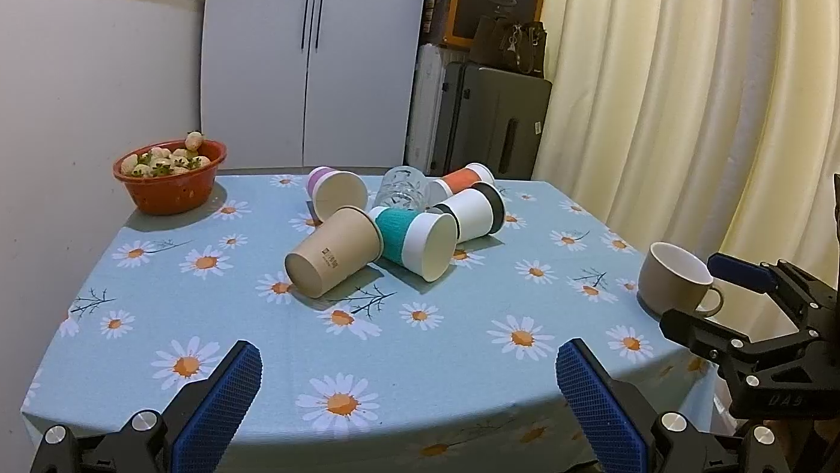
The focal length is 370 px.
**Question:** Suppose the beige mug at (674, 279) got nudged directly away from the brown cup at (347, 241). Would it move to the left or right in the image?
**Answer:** right

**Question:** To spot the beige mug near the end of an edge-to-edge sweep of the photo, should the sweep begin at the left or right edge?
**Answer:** left

